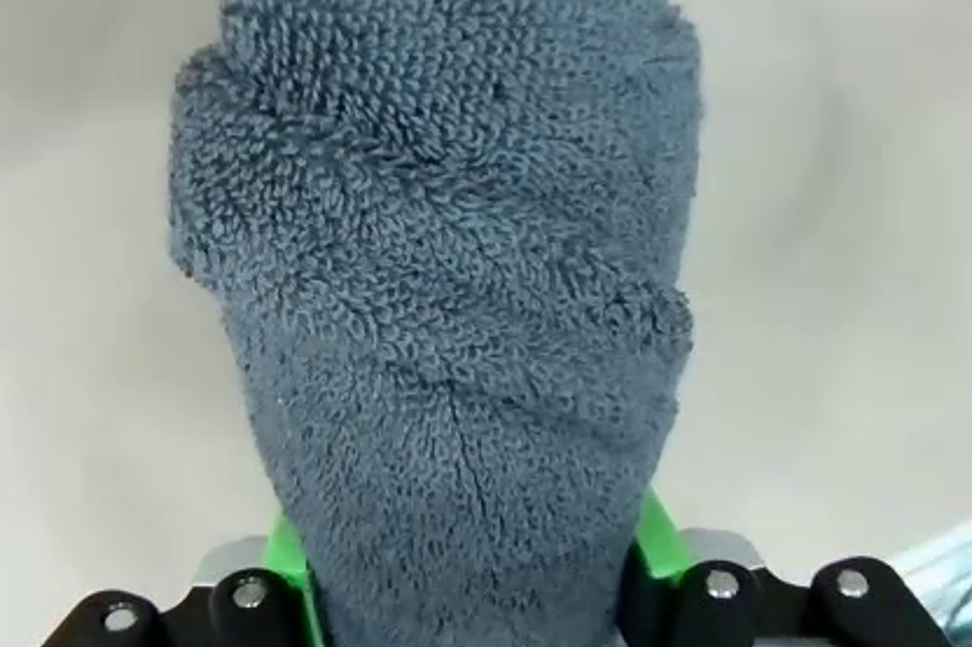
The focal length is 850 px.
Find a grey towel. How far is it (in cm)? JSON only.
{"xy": [433, 145], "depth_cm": 9.5}
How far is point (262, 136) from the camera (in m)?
0.095
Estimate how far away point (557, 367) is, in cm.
10.2
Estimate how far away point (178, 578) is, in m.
0.241
